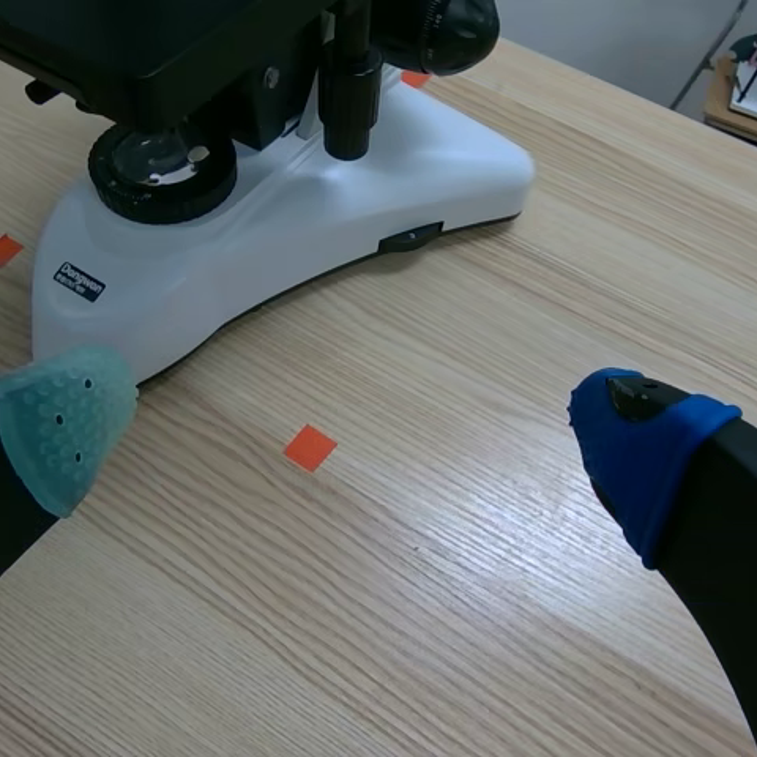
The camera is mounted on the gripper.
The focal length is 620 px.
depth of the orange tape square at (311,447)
306 millimetres.
